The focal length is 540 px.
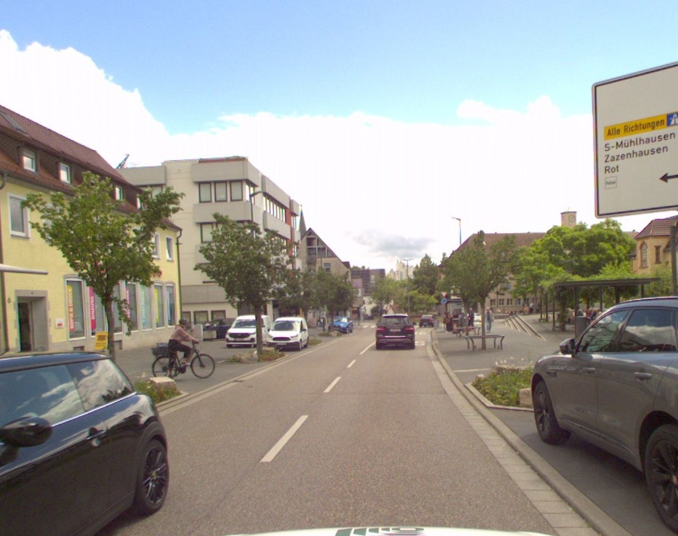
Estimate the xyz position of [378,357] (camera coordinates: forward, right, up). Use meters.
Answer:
(20.92, 1.63, -3.51)

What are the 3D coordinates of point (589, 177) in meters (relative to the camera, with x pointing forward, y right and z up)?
(8.09, 3.79, 1.32)

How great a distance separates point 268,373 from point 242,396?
16.8 ft

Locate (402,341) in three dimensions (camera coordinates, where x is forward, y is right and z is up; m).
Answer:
(25.26, 3.07, -3.47)

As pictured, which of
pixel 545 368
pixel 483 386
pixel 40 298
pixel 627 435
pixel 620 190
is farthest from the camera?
pixel 40 298

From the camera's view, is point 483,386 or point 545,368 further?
point 483,386

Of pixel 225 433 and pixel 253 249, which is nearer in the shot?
pixel 225 433

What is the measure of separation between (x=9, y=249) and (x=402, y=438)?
2047 cm

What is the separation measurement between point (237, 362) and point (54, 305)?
31.7 feet

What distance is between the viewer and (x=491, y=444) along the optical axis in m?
6.46

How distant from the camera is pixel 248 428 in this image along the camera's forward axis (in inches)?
314

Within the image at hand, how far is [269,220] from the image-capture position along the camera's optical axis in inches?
2221

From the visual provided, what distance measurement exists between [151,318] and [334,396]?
25165 mm

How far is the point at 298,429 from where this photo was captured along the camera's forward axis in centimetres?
766

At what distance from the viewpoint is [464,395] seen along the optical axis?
34.7ft

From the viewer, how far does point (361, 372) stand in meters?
15.7

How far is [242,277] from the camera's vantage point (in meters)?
21.4

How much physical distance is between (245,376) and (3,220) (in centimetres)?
1247

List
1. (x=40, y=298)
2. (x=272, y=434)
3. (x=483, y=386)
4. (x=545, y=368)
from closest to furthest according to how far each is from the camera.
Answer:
(x=545, y=368)
(x=272, y=434)
(x=483, y=386)
(x=40, y=298)

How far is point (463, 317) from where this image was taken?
3845 cm

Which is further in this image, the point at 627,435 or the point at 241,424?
the point at 241,424

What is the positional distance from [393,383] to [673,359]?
963cm

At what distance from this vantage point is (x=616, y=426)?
4.24 metres
